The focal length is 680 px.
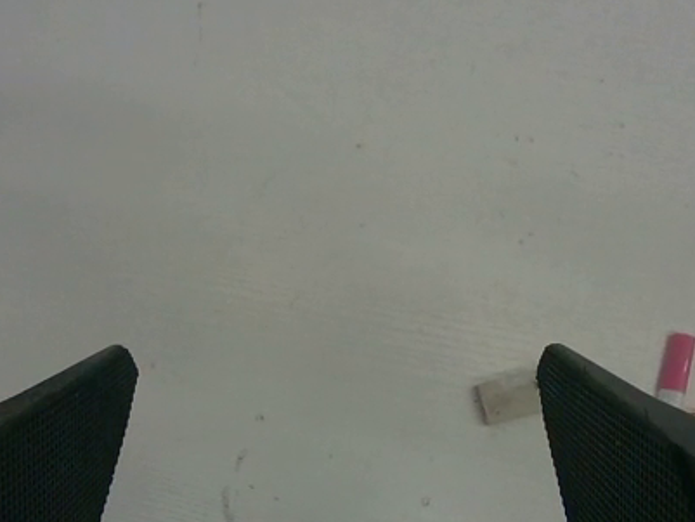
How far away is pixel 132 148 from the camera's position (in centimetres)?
37.2

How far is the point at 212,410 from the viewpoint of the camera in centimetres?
34.2

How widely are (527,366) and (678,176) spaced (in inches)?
5.39

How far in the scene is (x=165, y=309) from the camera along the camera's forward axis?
0.35 metres

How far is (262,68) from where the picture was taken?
0.38 meters

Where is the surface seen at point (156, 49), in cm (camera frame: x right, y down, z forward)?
(-10.7, -11.9, 38.5)

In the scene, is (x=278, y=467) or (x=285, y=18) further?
(x=285, y=18)

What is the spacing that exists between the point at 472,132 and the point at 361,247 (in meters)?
0.09

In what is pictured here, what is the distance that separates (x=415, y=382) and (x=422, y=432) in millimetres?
25

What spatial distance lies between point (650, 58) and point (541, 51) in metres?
0.06

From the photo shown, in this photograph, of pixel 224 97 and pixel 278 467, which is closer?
pixel 278 467

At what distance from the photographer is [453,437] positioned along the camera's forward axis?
1.108 feet

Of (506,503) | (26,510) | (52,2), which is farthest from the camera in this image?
(52,2)

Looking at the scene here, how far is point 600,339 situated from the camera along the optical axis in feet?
1.14

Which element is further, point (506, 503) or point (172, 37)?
point (172, 37)

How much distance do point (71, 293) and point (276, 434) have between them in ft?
0.43

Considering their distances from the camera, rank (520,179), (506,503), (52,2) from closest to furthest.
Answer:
(506,503), (520,179), (52,2)

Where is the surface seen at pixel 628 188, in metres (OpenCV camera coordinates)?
(0.154, -0.040, 0.366)

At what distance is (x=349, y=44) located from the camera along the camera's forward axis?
1.263ft

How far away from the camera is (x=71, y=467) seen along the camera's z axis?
11.9cm

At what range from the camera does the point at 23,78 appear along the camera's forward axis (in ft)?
1.25

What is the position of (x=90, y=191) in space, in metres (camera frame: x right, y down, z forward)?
(-0.138, -0.037, 0.367)

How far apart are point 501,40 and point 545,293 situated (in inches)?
5.78
